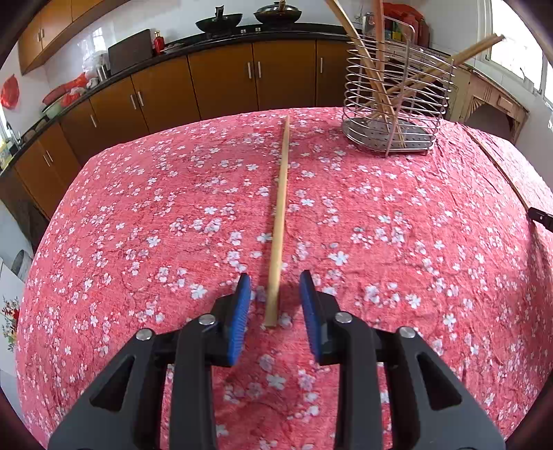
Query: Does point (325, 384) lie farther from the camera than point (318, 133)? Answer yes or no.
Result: no
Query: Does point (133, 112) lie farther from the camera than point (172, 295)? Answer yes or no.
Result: yes
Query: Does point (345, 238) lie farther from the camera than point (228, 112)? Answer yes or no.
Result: no
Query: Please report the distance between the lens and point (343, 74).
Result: 41.0 in
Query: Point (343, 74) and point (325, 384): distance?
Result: 57.0 in
